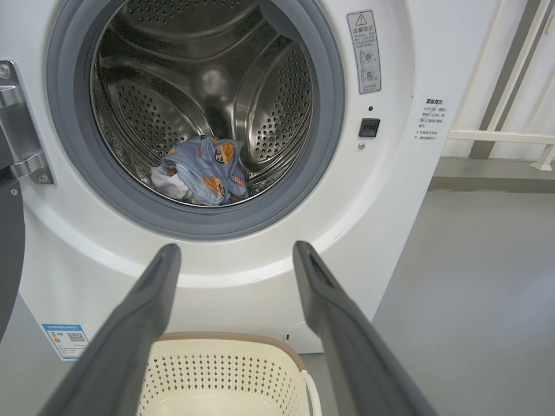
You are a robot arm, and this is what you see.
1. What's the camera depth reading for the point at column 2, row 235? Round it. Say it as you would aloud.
Twenty-five centimetres
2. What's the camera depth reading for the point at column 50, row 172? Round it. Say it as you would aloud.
Thirty centimetres
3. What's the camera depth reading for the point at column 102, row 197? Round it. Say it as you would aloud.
Thirty-three centimetres
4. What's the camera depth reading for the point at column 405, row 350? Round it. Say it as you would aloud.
Sixty centimetres
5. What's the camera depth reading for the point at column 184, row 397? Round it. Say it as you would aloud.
Forty-seven centimetres
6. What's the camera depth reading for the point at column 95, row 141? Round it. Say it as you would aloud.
Thirty-three centimetres
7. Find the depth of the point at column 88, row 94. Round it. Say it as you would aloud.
Thirty-one centimetres
